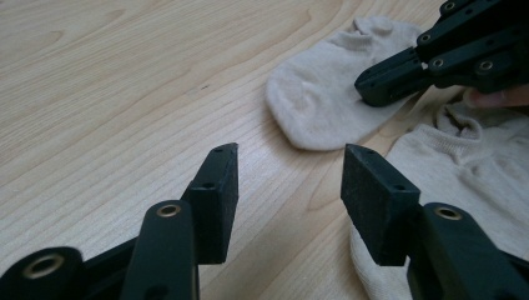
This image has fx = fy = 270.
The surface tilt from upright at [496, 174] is 76 deg.
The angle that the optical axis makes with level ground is 56 deg.
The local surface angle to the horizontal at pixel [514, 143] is 18 deg.
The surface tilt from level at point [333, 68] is 10 deg.
